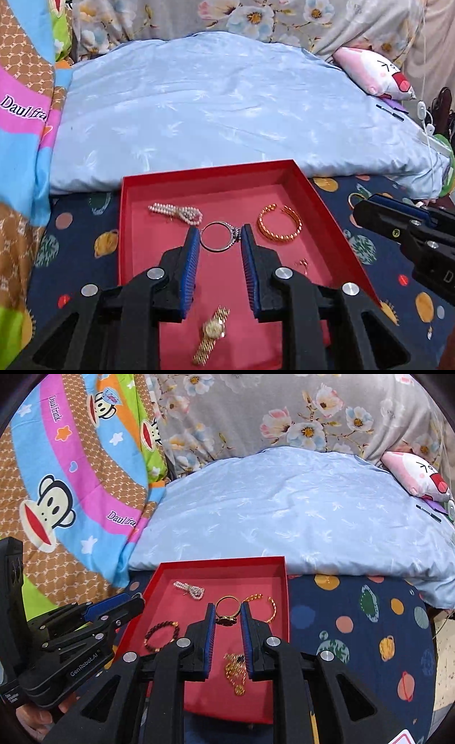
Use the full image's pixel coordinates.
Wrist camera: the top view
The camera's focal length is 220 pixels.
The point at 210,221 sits 281 mm from the camera.
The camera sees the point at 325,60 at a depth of 934 mm.
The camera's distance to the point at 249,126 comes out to 395 mm.
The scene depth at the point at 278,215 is 301 mm.
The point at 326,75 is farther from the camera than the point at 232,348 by 634 mm.
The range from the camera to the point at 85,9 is 556 mm.
